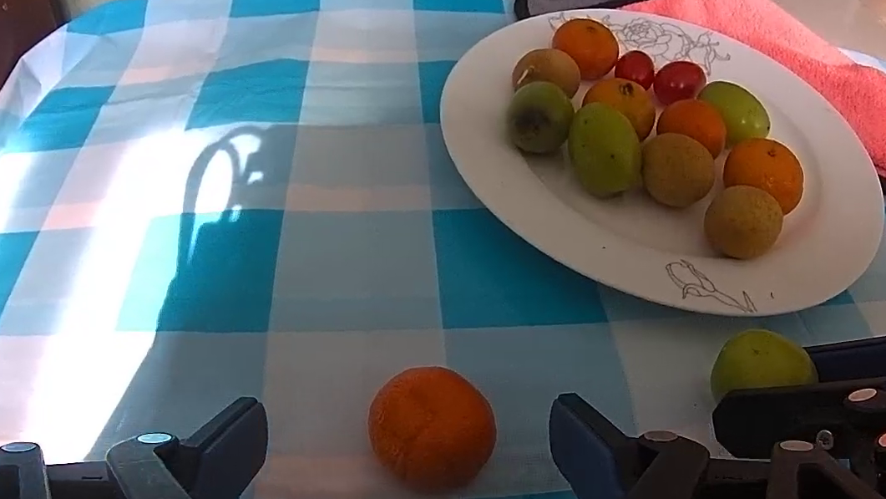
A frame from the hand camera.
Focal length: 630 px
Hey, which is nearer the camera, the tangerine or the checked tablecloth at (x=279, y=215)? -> The tangerine.
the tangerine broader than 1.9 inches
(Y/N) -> N.
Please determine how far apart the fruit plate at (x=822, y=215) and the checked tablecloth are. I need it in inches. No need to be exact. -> 9 inches.
